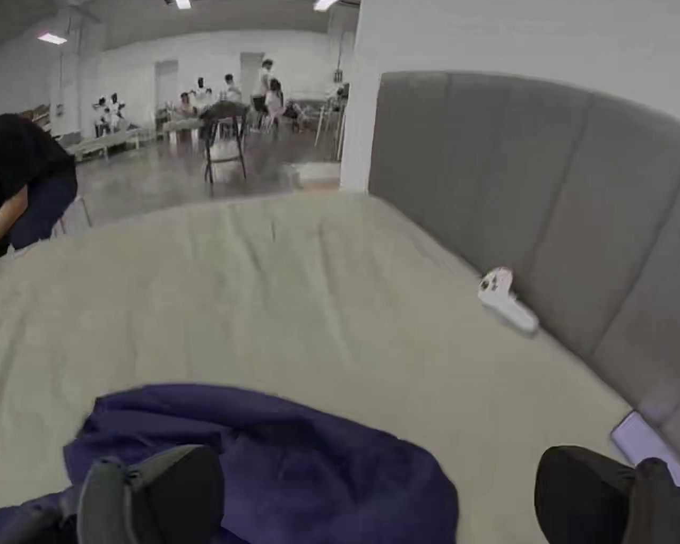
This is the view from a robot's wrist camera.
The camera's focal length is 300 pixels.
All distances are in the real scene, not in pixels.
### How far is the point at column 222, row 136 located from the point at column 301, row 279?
About 274.5cm.

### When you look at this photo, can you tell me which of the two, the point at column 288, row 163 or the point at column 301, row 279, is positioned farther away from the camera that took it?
The point at column 288, row 163.

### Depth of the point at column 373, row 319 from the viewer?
About 40.9cm.

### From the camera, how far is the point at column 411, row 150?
About 68.6cm.

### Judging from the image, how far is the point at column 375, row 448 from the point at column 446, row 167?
About 55.2cm.

